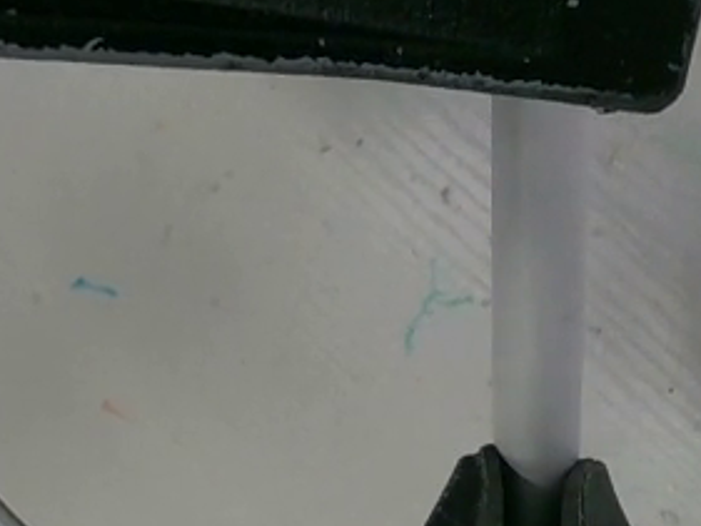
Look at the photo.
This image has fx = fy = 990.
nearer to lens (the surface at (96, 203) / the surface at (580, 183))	surface at (580, 183)
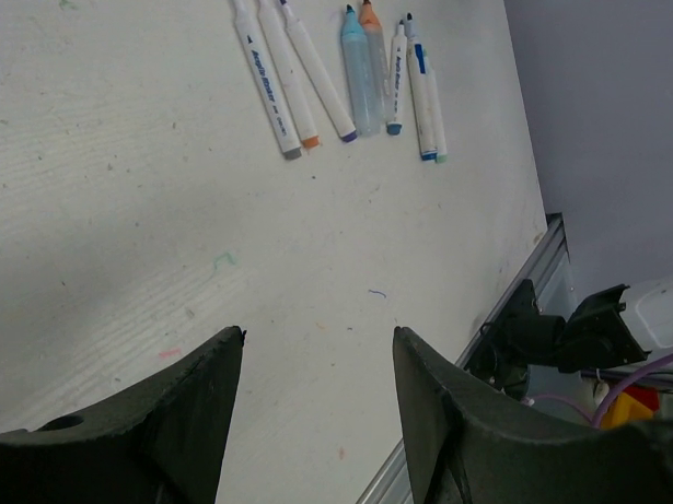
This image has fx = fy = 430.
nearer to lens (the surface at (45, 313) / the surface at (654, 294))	surface at (45, 313)
